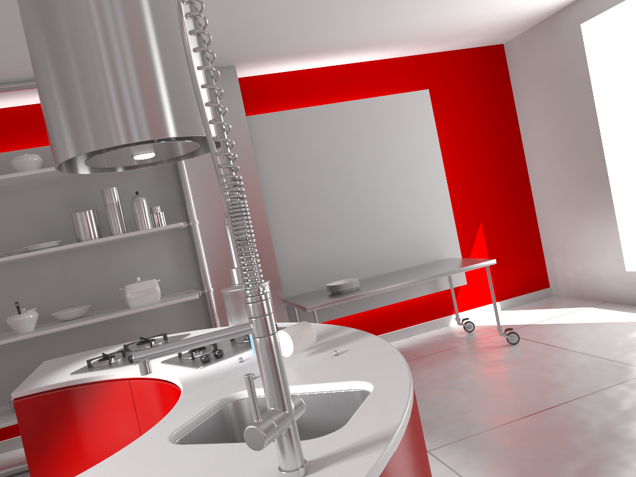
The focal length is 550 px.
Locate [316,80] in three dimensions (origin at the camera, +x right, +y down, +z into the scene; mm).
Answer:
(-14, -1429, 4979)

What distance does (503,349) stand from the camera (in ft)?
13.8

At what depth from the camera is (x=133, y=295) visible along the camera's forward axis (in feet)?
12.5

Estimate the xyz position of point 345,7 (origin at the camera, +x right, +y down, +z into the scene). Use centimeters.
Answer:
(18, -153, 366)

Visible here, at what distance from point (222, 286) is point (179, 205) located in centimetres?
72

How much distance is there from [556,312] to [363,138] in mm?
2339

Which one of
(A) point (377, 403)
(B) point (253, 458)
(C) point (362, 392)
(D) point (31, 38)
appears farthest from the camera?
(D) point (31, 38)

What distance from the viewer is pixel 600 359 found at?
3572mm

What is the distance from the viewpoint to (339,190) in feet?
15.4

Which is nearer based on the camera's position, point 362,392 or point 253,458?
point 253,458

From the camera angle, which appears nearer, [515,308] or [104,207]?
[104,207]

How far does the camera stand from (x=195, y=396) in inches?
57.7

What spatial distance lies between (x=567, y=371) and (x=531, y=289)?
7.17 feet

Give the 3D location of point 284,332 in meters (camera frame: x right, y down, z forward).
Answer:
(-0.10, 0.27, 1.59)

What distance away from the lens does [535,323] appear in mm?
4728

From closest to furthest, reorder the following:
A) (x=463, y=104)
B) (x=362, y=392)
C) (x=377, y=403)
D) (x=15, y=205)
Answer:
1. (x=377, y=403)
2. (x=362, y=392)
3. (x=15, y=205)
4. (x=463, y=104)

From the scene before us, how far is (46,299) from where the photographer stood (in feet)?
13.3

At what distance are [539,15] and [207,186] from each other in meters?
3.22

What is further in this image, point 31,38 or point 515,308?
point 515,308

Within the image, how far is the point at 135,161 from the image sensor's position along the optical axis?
225 centimetres

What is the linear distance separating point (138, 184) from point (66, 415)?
2509 millimetres

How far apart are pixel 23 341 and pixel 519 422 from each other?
3395 mm

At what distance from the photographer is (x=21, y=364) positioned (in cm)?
400
